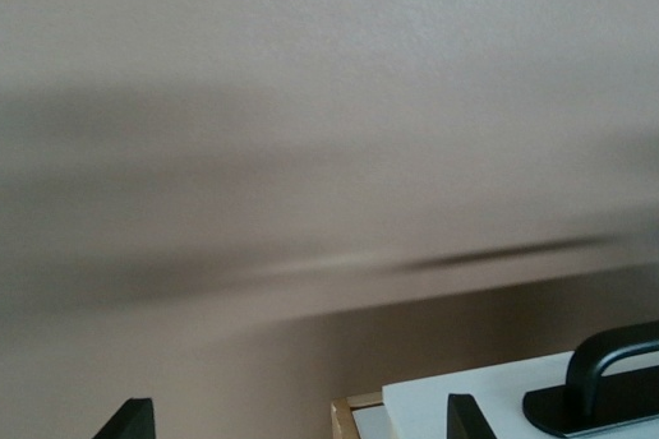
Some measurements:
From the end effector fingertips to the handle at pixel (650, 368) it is 17.8 centimeters.
